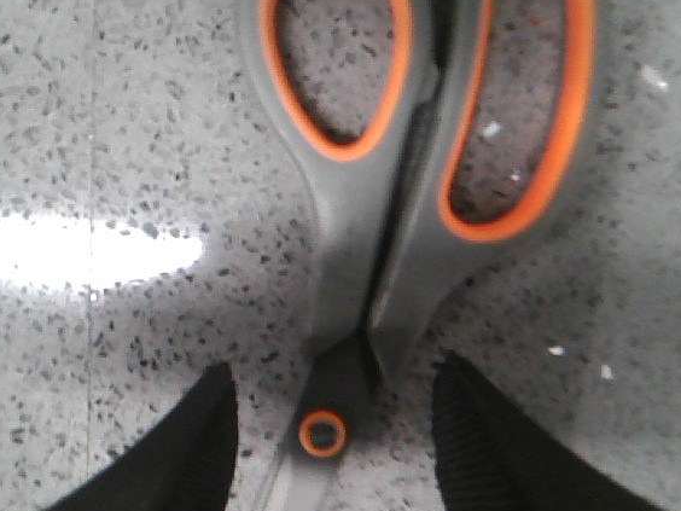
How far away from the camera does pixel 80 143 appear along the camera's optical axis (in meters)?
0.132

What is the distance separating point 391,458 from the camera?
150 millimetres

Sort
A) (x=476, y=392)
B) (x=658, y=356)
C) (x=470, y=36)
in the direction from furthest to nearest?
(x=658, y=356), (x=470, y=36), (x=476, y=392)

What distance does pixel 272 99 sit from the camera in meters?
0.126

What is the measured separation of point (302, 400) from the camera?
137 millimetres

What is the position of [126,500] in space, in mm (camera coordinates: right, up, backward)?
(-25, -29, -71)

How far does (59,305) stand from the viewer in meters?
0.138

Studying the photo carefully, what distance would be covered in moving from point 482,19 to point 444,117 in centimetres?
2.1

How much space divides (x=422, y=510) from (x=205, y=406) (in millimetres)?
82

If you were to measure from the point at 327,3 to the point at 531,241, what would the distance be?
6.9 cm

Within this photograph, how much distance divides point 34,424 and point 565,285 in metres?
0.131

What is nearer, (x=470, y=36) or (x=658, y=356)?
(x=470, y=36)

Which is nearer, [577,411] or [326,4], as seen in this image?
[326,4]

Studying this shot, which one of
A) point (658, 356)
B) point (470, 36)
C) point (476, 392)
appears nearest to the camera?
point (476, 392)

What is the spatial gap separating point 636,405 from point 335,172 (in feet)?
0.319

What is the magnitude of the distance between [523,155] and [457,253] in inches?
1.16

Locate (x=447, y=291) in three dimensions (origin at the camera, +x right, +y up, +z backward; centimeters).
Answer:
(2.4, -0.8, -13.3)

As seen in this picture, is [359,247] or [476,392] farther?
[359,247]

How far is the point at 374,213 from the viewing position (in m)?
0.130

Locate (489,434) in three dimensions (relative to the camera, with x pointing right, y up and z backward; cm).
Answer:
(2.1, -2.5, -8.5)

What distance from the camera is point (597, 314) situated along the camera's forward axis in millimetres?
146

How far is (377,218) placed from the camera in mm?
130

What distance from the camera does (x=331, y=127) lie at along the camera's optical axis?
0.134 meters
